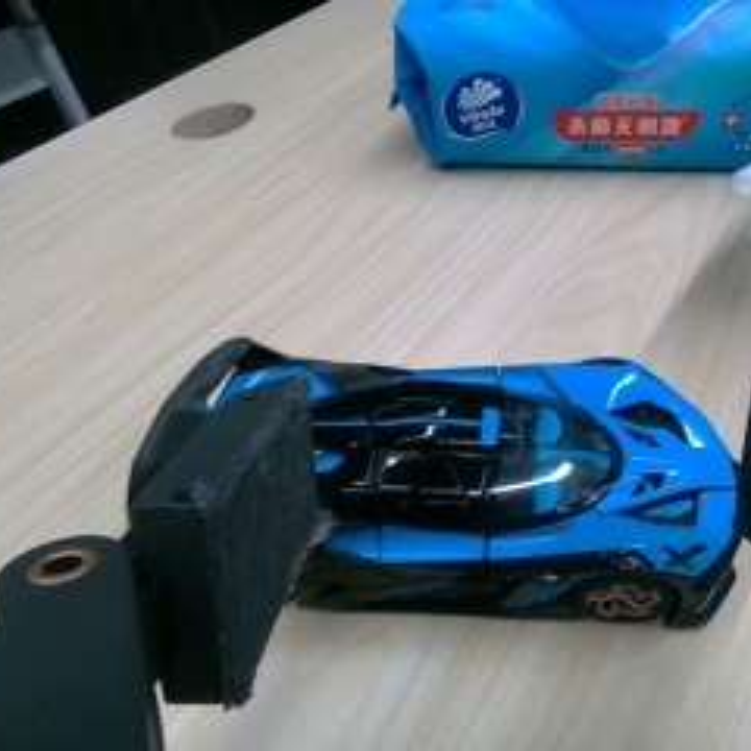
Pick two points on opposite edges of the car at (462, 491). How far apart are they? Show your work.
Actual size ≈ 6.3 cm
Edges: (457, 611), (469, 368)
Size in pixels = √((469 − 457)² + (611 − 368)²) = 243 px
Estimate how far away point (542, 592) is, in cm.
15.5
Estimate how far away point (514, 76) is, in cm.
28.3
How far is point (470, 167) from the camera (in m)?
0.327
